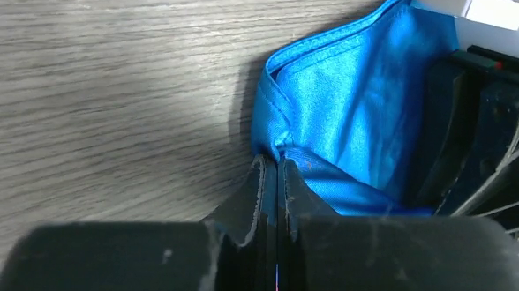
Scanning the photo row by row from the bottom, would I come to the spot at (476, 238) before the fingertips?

yes

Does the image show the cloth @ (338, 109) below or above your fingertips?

above

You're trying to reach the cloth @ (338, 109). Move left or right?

right

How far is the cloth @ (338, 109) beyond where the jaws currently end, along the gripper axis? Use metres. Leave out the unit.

0.036

